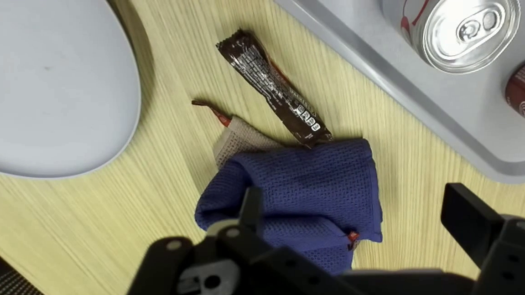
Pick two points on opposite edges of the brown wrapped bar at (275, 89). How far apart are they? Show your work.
True size ≈ 12.8 cm
Edge pixels: (231, 36), (320, 142)
Size in the image = √((320 - 231)² + (142 - 36)²) = 138 px
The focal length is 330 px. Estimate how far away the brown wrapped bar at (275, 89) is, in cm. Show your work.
Distance = focal length · true size / size in the image = 330 · 12.8 / 138 = 30.6 cm
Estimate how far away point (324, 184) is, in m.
0.338
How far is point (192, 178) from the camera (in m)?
0.396
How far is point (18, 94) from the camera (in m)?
0.329
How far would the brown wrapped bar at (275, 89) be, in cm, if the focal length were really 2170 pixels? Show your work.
Distance = focal length · true size / size in the image = 2170 · 12.8 / 138 = 201.3 cm
